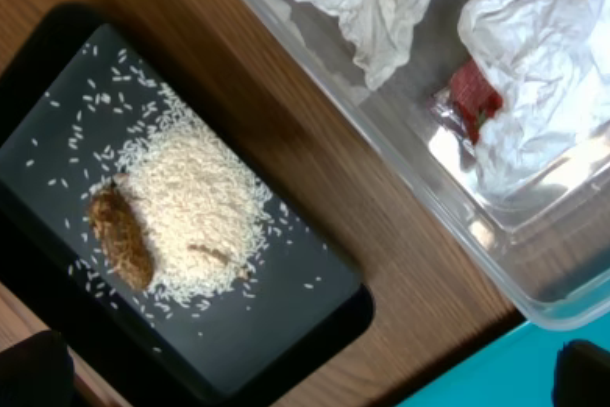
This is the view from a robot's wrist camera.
Q: Specify the displacement of the fingertips to the black tray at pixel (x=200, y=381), resolved along the gripper's left-right, up-down and forward-back axes.
A: 0.088 meters to the left, then 0.235 meters down, then 0.207 meters forward.
